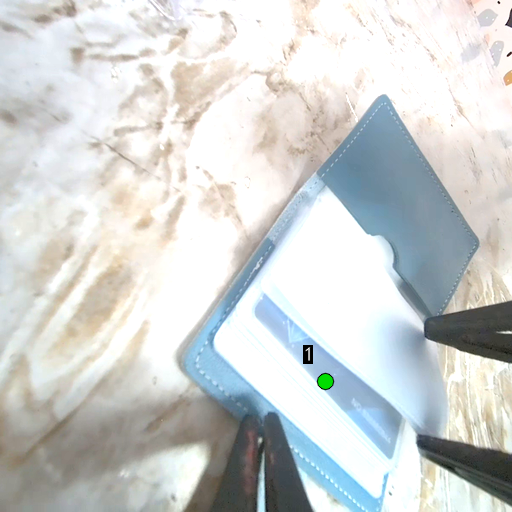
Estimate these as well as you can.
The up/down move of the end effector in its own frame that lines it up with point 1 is 0.4 centimeters up.
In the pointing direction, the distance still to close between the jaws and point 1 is 1.7 centimeters.
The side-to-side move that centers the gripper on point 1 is 2.6 centimeters to the right.
